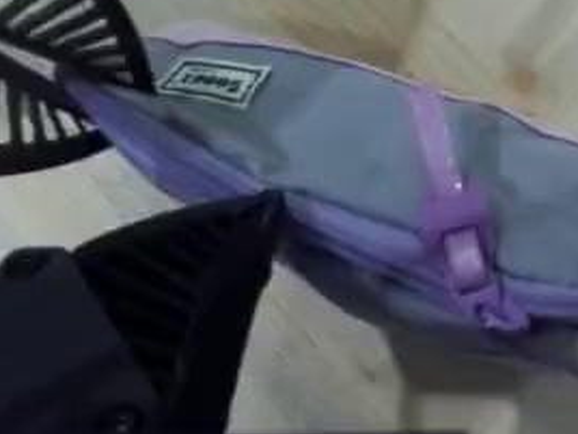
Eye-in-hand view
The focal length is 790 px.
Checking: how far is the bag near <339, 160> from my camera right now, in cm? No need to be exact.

23 cm.

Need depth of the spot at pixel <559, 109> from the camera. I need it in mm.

Its depth is about 278 mm.

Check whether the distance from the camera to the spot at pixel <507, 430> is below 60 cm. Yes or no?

Yes.

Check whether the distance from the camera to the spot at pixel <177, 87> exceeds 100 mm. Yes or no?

Yes.

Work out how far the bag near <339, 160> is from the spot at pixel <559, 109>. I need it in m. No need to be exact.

Around 0.10 m.

